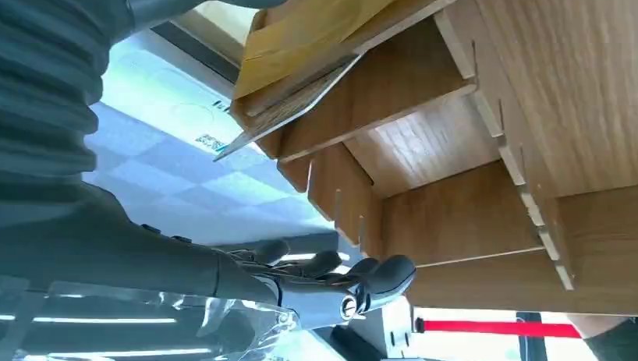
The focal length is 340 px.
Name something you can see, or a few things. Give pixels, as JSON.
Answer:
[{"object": "thin tan card", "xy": [293, 106]}]

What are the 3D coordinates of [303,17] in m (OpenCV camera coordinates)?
(-0.007, -0.073, 0.150)

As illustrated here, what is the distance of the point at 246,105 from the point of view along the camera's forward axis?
162 millimetres

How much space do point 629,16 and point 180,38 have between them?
209 millimetres

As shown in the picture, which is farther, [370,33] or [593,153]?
[593,153]

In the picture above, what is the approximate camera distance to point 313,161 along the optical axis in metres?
0.197

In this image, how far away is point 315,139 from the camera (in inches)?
6.26

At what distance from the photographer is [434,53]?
124 millimetres

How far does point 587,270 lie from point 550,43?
0.115 m

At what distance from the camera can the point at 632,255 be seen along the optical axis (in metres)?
0.157

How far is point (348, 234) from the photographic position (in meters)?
0.209

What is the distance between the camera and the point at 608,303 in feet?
0.516

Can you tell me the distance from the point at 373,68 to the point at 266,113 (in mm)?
51

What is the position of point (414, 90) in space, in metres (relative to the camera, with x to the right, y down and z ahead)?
(0.036, -0.034, 0.126)

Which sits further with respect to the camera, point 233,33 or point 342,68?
point 233,33

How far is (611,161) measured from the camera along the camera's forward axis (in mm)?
162

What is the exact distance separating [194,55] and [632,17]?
0.206 meters
